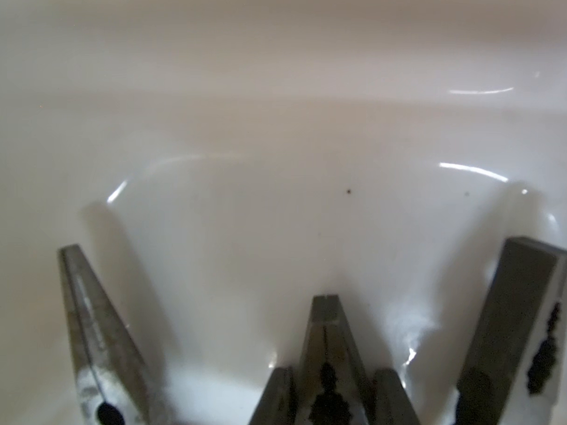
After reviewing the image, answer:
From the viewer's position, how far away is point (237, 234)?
9.1 cm

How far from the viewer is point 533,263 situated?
0.064 metres

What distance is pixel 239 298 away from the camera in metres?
0.097

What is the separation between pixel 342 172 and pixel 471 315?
0.055 m

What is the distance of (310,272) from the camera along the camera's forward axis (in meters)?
0.090

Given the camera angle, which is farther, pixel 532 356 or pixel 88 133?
pixel 88 133

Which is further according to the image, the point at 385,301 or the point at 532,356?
the point at 385,301

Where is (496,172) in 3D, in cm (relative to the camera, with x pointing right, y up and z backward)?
(5.4, 0.9, -7.1)

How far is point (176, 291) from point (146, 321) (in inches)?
0.57

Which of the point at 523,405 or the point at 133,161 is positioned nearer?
the point at 523,405

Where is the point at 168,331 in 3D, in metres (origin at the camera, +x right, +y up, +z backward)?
(-0.034, -0.034, -0.104)

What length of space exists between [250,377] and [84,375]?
4.4 cm

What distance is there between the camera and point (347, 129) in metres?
0.077

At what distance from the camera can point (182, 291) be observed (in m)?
0.099

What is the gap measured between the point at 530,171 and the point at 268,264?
7.3 centimetres

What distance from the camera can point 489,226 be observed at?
76 millimetres

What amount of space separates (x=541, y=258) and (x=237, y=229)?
76mm

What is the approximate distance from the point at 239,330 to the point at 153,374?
3.4 cm

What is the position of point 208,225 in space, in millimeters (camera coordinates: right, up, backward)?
(-20, -3, -92)

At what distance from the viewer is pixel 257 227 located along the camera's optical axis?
0.089m

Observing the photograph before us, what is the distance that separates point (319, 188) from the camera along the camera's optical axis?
8.3cm
